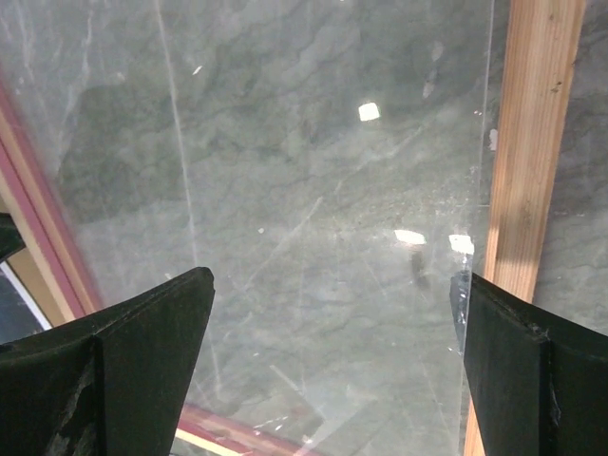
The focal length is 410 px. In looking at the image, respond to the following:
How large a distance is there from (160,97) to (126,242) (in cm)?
12.0

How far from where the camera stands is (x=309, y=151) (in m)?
0.191

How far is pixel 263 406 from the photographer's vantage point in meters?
0.320

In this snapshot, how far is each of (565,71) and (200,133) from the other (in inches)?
6.55

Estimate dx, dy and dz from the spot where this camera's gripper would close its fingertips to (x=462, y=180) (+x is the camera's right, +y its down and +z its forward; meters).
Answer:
(0.054, -0.037, 0.014)

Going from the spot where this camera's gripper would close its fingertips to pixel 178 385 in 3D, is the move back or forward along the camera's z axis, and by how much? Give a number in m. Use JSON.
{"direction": "back", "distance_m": 0.025}

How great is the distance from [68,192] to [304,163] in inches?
7.56

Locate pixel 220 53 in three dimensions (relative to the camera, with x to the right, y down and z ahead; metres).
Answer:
(-0.037, -0.078, 0.189)

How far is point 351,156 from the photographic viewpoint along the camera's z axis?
182mm

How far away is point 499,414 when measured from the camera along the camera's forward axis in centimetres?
9.9

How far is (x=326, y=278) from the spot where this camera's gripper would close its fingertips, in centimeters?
7.6

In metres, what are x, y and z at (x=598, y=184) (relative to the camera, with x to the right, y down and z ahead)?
(0.107, -0.016, 0.139)

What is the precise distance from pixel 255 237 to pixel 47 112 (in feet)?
0.504

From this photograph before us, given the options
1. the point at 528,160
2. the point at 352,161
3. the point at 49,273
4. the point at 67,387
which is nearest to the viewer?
the point at 67,387

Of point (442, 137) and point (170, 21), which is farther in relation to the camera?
point (170, 21)

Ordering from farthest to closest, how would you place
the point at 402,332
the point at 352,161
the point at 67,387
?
the point at 402,332, the point at 352,161, the point at 67,387

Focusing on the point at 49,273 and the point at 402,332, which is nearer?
the point at 402,332

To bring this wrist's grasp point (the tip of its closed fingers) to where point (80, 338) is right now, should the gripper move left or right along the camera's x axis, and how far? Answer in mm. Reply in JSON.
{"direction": "left", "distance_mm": 55}

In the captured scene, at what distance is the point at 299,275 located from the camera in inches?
9.16

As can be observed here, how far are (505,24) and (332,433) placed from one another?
10.81 inches

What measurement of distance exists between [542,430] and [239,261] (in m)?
0.195

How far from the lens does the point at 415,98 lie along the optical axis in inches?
6.15

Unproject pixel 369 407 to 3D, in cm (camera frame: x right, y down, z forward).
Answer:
(4.2, 11.4, 26.0)

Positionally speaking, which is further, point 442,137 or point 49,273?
point 49,273

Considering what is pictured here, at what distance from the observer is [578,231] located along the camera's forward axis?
0.149 m

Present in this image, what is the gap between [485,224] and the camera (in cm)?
16.7

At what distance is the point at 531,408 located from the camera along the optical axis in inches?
3.18
